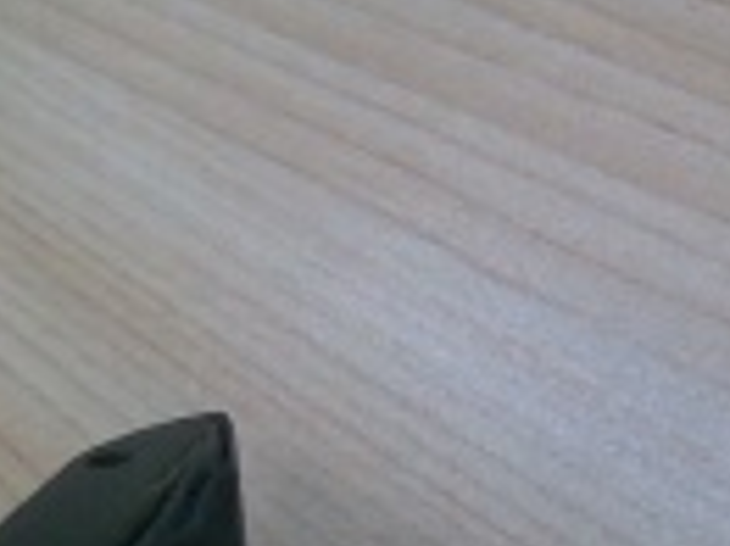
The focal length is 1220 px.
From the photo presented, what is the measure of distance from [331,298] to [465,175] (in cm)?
2.0

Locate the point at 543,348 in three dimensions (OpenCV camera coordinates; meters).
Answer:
(0.017, 0.007, 0.117)

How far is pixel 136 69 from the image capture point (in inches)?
5.72

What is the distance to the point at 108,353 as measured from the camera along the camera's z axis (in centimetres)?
12.4

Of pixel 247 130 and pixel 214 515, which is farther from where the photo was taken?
pixel 247 130

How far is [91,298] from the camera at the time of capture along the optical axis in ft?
0.420

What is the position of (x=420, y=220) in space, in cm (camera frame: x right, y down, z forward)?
(0.6, -0.5, 12.7)

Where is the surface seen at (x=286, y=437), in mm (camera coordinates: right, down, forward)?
(-7, 15, 116)

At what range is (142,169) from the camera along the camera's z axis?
0.137 m

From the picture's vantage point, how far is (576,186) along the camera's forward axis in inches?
4.99

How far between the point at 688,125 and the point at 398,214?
1.29 inches

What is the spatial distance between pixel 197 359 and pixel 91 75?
41mm

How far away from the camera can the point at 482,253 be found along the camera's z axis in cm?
12.4

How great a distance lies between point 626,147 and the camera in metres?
0.129

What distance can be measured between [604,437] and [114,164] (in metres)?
0.061

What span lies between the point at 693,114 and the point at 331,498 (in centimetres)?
5.7

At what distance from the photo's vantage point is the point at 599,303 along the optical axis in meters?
0.118

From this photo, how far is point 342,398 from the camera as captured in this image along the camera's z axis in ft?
0.384

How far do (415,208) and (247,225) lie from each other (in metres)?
0.017
